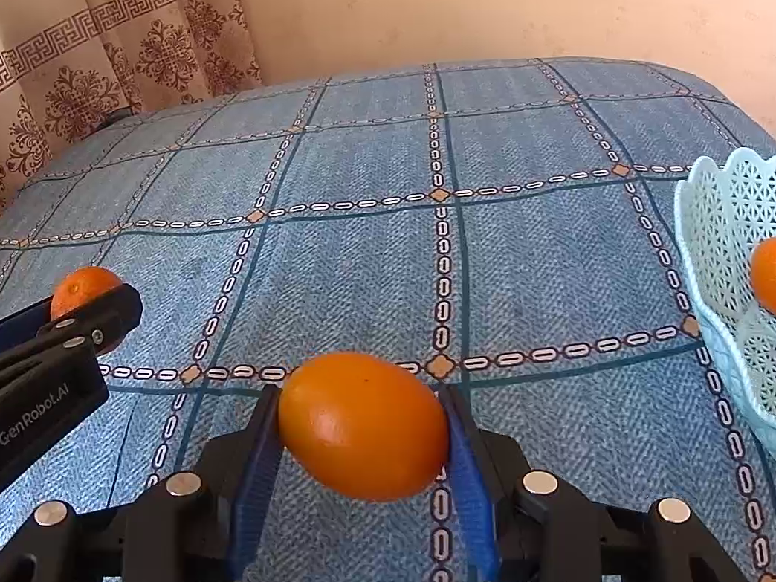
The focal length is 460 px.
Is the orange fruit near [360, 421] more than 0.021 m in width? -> Yes.
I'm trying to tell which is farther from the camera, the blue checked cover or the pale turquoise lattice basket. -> blue checked cover
